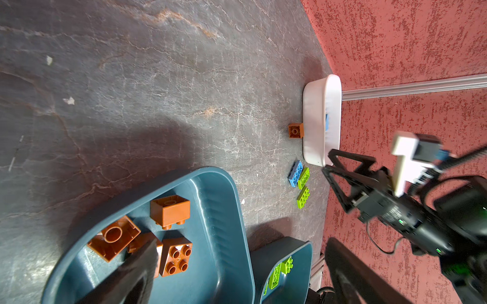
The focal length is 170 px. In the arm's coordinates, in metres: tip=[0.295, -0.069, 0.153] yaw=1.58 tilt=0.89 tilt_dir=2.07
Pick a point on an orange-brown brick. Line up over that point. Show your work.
Orange-brown brick: at (170, 209)
Going straight down, the gripper lands at: (142, 191)
Gap right in the image ~ 0.014 m
Gap up in the image ~ -0.013 m
Image right, in the arm's axes = (cos(yaw), sin(yaw)) = (cos(1.58), sin(1.58)) = (-0.009, 1.000)
Image up, in the arm's axes = (-sin(yaw), cos(yaw)) = (-1.000, -0.009)
Move = gap right * image right + gap up * image up = 0.014 * (-0.009, 1.000) + (-0.013) * (-1.000, -0.009) = (0.013, 0.014) m
New position = tip + move = (0.295, -0.069) + (0.013, 0.014) = (0.308, -0.055) m
Length of the move = sqrt(0.013**2 + 0.014**2) = 0.019 m
Lined up already (within 0.02 m)? 0.019 < 0.02, so yes
